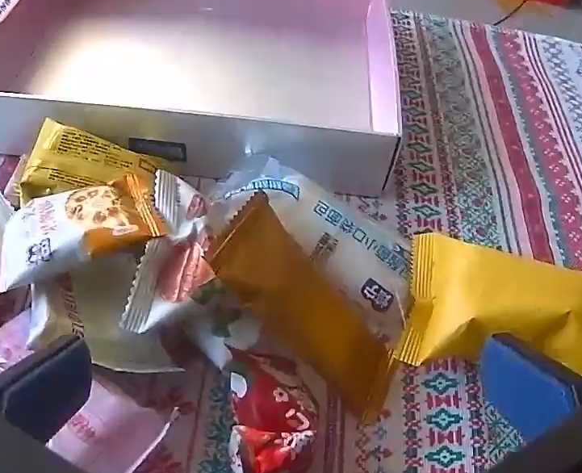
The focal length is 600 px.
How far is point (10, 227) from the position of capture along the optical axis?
9.61 inches

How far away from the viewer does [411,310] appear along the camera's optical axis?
0.268m

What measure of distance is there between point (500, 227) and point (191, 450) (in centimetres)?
21.2

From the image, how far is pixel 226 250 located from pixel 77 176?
0.090m

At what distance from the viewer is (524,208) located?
0.345 meters

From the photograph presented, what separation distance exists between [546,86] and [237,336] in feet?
1.098

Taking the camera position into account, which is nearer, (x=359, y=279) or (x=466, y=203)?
(x=359, y=279)

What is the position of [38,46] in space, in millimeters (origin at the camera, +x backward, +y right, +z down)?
(-394, -184, -136)

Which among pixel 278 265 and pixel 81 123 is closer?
pixel 278 265

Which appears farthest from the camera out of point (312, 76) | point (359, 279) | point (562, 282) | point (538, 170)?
point (312, 76)

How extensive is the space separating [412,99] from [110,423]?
295 mm

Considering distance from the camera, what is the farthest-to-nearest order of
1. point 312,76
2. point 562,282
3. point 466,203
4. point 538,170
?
point 312,76, point 538,170, point 466,203, point 562,282

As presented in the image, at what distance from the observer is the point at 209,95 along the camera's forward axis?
37.8 centimetres

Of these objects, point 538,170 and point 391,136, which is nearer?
point 391,136

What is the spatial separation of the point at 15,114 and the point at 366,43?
0.258 meters

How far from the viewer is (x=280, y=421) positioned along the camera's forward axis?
21.5cm

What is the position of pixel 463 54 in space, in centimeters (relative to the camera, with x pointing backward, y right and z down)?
(-44.5, 13.7, -14.2)

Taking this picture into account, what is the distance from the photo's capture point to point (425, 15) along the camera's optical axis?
47.4cm

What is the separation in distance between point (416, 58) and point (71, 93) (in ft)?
0.823

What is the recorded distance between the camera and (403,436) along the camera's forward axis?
0.249 m

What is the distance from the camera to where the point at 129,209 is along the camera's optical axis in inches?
9.49

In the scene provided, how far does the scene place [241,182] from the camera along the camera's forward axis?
0.957ft

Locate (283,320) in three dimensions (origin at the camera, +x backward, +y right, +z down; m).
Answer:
(-0.235, -0.003, 0.033)
